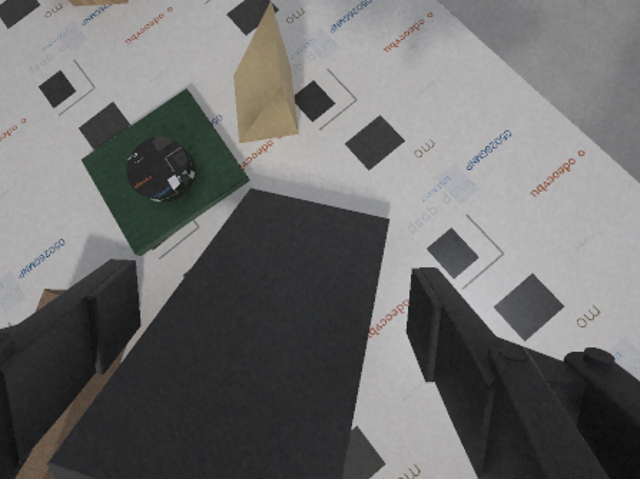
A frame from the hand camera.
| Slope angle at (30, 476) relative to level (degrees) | 0° |
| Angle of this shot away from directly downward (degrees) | 10° |
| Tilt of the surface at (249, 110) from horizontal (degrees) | 58° |
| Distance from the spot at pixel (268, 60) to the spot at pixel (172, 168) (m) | 0.100 m |
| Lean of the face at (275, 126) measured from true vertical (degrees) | 0° |
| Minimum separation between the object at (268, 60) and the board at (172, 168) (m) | 0.009 m |
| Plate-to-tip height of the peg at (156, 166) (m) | 0.015 m |
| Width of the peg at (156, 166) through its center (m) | 0.044 m |
